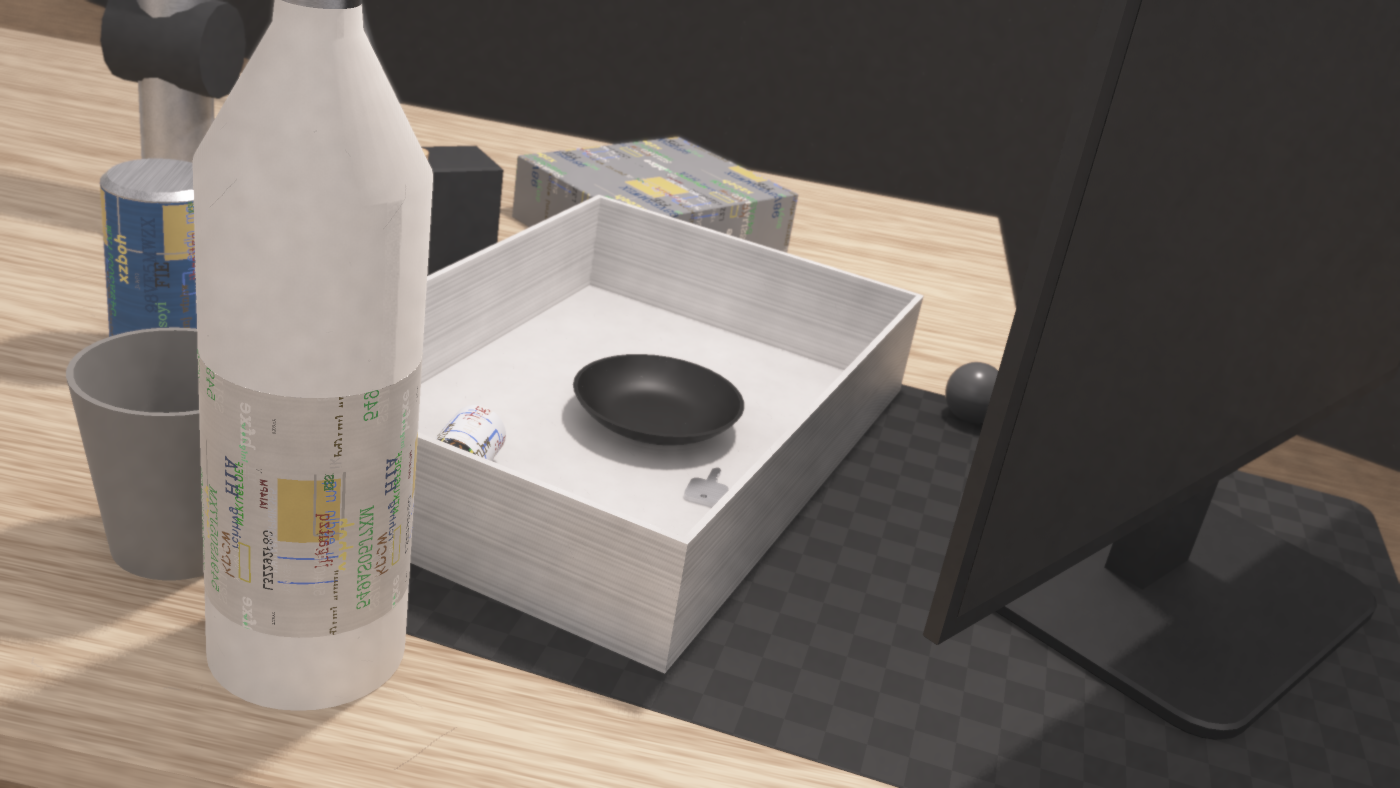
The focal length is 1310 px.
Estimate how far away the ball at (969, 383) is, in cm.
90.3
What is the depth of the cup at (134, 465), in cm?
63.4
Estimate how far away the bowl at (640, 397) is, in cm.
83.5
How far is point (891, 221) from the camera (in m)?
1.278
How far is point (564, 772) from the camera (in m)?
0.560
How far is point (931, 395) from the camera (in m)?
0.943
